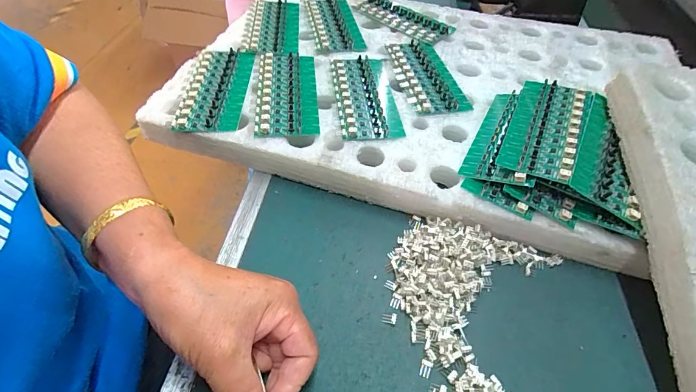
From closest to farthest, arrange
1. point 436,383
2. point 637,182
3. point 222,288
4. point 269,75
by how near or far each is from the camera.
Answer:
point 222,288 → point 436,383 → point 637,182 → point 269,75

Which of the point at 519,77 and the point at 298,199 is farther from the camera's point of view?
the point at 519,77

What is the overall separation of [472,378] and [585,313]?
0.377 ft

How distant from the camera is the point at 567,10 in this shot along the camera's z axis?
566 millimetres

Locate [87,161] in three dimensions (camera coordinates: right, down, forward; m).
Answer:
(-0.179, -0.024, 0.252)

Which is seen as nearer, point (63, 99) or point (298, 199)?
point (63, 99)

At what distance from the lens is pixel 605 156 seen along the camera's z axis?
1.028 ft

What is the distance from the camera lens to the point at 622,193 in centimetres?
29.6

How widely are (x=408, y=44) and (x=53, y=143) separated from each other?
0.383 meters

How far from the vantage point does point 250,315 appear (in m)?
0.210

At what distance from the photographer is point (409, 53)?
45.3 centimetres

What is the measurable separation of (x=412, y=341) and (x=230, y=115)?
269 millimetres

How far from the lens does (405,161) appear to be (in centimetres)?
33.9

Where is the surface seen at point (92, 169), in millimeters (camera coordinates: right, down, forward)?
(-173, -18, 249)

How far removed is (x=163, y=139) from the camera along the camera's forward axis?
1.240 ft

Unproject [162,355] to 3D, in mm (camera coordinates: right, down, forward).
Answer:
(-168, 144, 331)

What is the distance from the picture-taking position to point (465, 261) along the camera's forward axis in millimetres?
295

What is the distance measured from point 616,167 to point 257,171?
0.321 metres

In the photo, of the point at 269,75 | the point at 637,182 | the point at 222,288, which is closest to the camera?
the point at 222,288

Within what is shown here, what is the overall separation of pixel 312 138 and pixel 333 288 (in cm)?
14.3

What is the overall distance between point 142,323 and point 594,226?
0.401m

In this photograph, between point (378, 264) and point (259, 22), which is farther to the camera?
point (259, 22)

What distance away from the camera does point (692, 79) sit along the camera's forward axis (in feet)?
1.047
